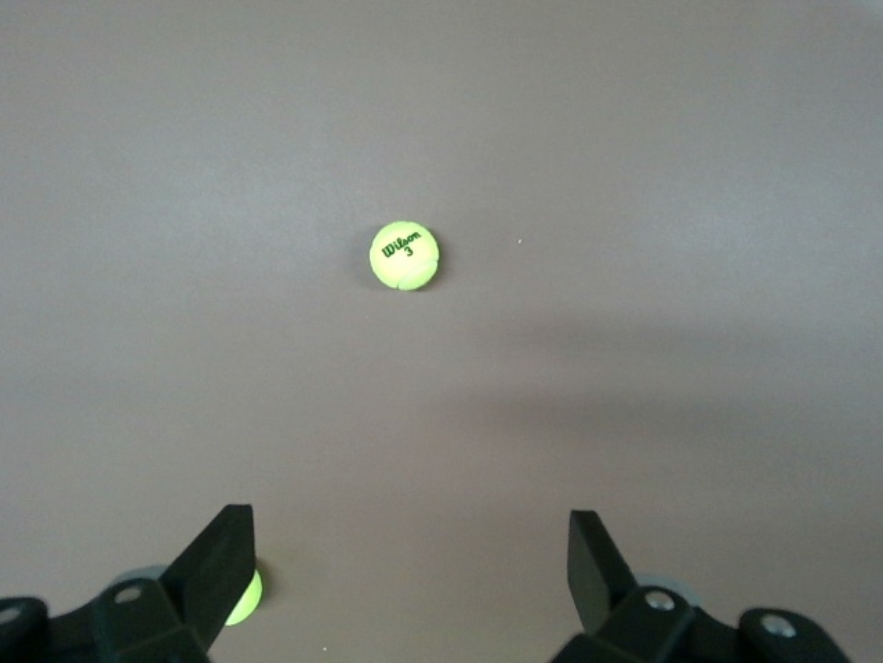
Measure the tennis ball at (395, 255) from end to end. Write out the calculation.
Actual size ≈ 6.8 cm
Edges: (370, 255), (439, 255)
Size in the image = 439 - 370 = 69 px
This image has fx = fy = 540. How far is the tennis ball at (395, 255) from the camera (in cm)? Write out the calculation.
Depth = focal length × actual size / size in the image = 540 × 6.8 / 69 = 53.2 cm
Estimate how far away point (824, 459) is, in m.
0.606
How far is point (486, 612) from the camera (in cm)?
62.8
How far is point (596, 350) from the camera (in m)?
0.588
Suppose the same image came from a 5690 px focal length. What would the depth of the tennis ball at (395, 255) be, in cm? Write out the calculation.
Depth = focal length × actual size / size in the image = 5690 × 6.8 / 69 = 560.8 cm
